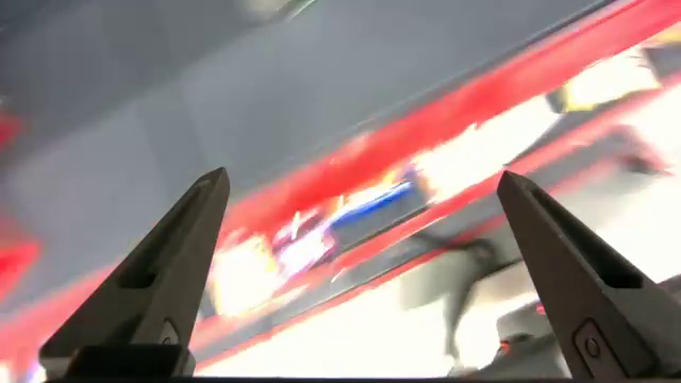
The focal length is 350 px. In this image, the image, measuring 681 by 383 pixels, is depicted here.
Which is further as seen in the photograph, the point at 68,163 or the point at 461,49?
the point at 68,163

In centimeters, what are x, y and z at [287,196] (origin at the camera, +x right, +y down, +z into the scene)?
(-3.7, -0.2, 25.9)

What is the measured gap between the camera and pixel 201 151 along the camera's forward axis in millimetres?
278

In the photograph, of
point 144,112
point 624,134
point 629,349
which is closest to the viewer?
point 629,349

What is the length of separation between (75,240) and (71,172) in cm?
6.3

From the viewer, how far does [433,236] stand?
105.9 centimetres

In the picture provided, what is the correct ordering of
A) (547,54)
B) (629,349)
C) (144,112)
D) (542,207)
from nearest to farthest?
(629,349)
(542,207)
(547,54)
(144,112)

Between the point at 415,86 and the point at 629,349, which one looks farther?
the point at 415,86

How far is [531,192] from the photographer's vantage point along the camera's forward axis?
0.369 feet

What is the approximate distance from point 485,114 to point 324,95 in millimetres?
124

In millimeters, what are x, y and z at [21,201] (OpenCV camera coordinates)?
(-278, 1, 306)

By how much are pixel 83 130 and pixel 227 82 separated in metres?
0.14

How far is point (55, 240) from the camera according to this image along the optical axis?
287 millimetres

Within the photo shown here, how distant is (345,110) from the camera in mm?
259

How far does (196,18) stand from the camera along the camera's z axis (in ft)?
1.04

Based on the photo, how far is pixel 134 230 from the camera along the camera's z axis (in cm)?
27.2

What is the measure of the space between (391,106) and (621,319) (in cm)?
20.2

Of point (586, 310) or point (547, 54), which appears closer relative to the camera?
point (586, 310)

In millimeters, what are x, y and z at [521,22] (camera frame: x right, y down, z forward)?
(132, -127, 248)

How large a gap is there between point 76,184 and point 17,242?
67 millimetres

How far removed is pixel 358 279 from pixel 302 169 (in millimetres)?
837

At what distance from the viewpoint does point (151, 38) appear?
32.2 cm

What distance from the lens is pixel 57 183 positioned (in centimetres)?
30.2
